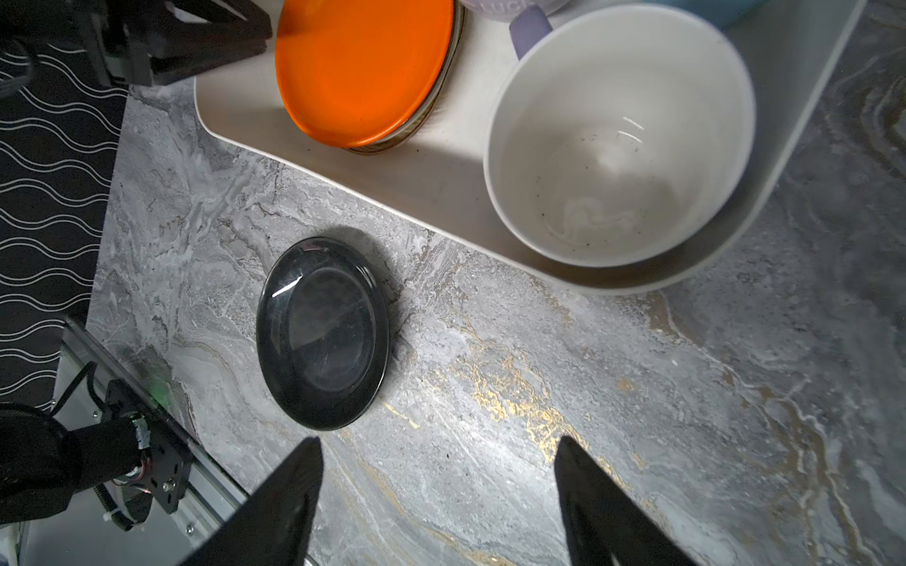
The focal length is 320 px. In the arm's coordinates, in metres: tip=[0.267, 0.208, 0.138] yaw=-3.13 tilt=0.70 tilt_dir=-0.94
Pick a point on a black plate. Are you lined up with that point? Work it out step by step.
Black plate: at (322, 305)
Going straight down, the gripper lands at: (520, 372)
Offset right in the picture ≈ -0.173 m
Offset up in the picture ≈ 0.042 m
Picture right, in the arm's axes = (cos(yaw), sin(yaw)) = (cos(-3.13), sin(-3.13)) = (-1.000, -0.012)
Picture up, in the arm's axes = (-sin(yaw), cos(yaw)) = (0.012, -1.000)
Move = offset right · picture right + offset up · picture up = -0.173 · (-1.000, -0.012) + 0.042 · (0.012, -1.000) = (0.174, -0.040) m
New position = tip + move = (0.267, 0.208) + (0.174, -0.040) = (0.441, 0.168) m
Length of the move = √(0.174² + (-0.040)²) = 0.179 m
Lined up (within 0.02 m)? 0.179 ≥ 0.02, so no
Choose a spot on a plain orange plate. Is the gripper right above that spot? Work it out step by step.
Plain orange plate: at (360, 52)
Going straight down, the gripper lands at: (520, 372)
Offset right in the picture ≈ -0.107 m
Offset up in the picture ≈ 0.224 m
Picture right, in the arm's axes = (cos(yaw), sin(yaw)) = (cos(-3.13), sin(-3.13)) = (-1.000, -0.012)
Picture up, in the arm's axes = (-sin(yaw), cos(yaw)) = (0.012, -1.000)
Move = offset right · picture right + offset up · picture up = -0.107 · (-1.000, -0.012) + 0.224 · (0.012, -1.000) = (0.110, -0.223) m
New position = tip + move = (0.267, 0.208) + (0.110, -0.223) = (0.377, -0.015) m
Length of the move = √(0.110² + (-0.223)²) = 0.249 m
Lined up (within 0.02 m)? 0.249 ≥ 0.02, so no
